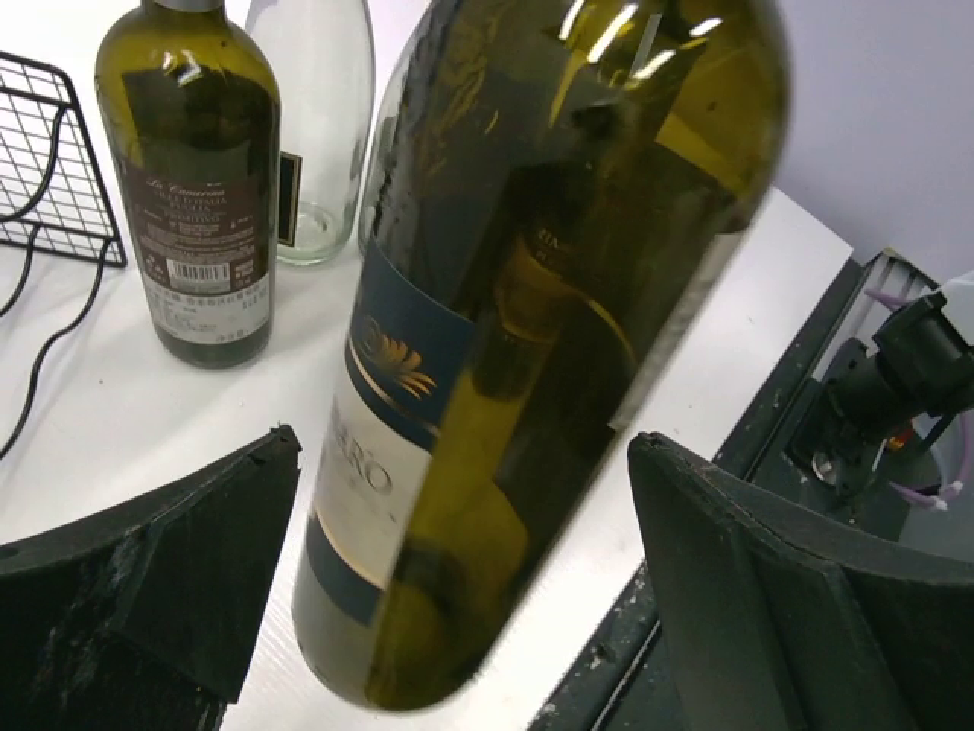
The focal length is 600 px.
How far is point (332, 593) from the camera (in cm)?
16.2
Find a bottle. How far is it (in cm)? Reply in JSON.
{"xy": [187, 87], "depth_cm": 23.6}
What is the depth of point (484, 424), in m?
0.12
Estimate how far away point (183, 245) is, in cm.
29.1
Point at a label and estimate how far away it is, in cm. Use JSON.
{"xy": [198, 232], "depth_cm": 28.5}
